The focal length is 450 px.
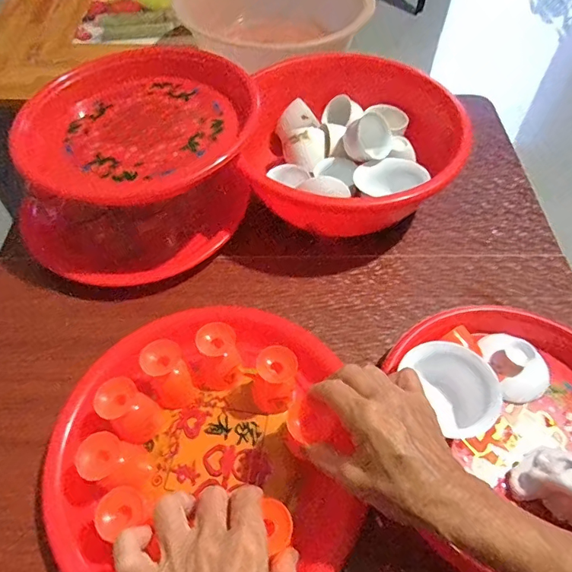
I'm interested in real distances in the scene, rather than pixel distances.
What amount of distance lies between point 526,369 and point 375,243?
208mm

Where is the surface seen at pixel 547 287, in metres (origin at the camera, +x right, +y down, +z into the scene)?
(0.288, 0.001, 0.500)

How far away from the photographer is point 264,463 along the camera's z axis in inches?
15.11

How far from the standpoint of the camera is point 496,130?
2.108 ft

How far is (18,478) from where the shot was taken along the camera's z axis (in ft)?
1.246

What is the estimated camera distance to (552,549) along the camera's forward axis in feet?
0.848

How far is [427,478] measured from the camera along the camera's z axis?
0.270 metres

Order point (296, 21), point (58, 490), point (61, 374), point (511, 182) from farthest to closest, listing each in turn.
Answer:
point (296, 21) > point (511, 182) > point (61, 374) > point (58, 490)

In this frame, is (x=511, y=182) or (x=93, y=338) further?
(x=511, y=182)

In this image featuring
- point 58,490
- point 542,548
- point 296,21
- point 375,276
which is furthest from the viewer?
point 296,21

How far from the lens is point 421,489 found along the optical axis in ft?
0.882

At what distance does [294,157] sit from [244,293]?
18.4 cm

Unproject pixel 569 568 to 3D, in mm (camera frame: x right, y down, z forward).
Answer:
(160, 159, 256)

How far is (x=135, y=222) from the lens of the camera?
50.5 centimetres

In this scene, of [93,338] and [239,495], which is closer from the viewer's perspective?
[239,495]

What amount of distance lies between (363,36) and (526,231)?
1771 millimetres

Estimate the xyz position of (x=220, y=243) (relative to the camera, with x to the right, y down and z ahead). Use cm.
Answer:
(-7.4, -4.9, 51.2)

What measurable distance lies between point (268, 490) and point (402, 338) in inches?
7.16

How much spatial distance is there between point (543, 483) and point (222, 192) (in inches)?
16.20

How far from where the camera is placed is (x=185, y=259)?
1.671 ft

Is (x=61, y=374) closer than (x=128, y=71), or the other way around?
(x=61, y=374)

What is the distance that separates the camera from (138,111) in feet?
1.690

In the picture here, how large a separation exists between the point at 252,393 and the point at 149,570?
0.584ft
